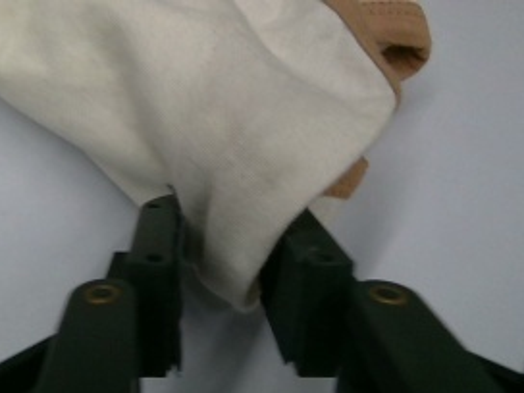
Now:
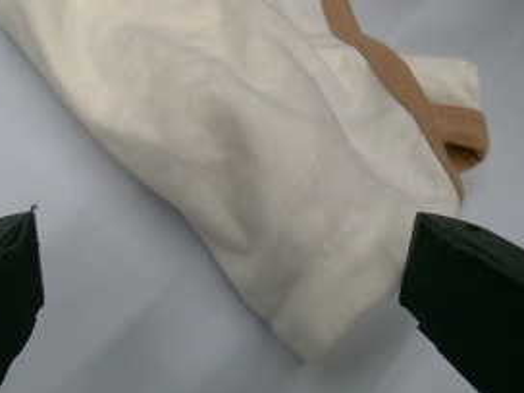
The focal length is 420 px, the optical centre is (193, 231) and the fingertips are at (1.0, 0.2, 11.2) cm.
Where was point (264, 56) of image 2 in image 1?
out of view
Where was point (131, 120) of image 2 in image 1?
[16, 55]
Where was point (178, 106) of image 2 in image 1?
[58, 26]
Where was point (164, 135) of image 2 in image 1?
[51, 64]
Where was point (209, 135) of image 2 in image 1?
[98, 53]
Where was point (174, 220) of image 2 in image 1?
[79, 161]
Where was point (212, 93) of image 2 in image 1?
[92, 2]
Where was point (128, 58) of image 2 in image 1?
out of view
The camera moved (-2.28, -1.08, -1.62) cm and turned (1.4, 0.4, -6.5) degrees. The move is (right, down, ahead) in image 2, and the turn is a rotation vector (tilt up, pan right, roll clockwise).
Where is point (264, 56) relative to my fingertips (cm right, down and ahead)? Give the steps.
In image 1: out of view, so can't triangulate
Depth ≈ 12.4 cm
Right of the camera = (x − centre x) × depth / focal length = (264 − 193) × 12.4 / 420 = 2.1 cm
Down from the camera = (y − centre y) × depth / focal length = (56 − 231) × 12.4 / 420 = -5.2 cm
From the fingertips = (right, down, depth) − fingertips = (2.1, -5.2, 12.4) − (1.0, 0.2, 11.2) = (1.1, -5.4, 1.2) cm
Would closing now pinch that exact spot? no
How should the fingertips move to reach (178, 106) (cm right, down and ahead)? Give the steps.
In image 1: (58, 26)
Lens distortion: small
Without the rotation = (58, 26) rotated by (-1.4, -0.4, 6.5) degrees = (80, 24)
Parallax in x = 80 − 178 = -98 px
Pixels from centre = 80 − 193 = -113 px
Depth = (focal length × move right − pixels from centre × move ahead) / parallax = (420 × (-2.28) − (-113) × (-1.62)) / (-98) = (-957.6 − 183.06) / (-98) = -1140.66 / (-98) = 11.6 cm
Right of the camera = (x − centre x) × depth / focal length = (178 − 193) × 11.6 / 420 = -0.4 cm
Down from the camera = (y − centre y) × depth / focal length = (106 − 231) × 11.6 / 420 = -3.5 cm
From the fingertips = (right, down, depth) − fingertips = (-0.4, -3.5, 11.6) − (1.0, 0.2, 11.2) = (-1.4, -3.7, 0.4) cm
Would closing now pinch that exact spot? no
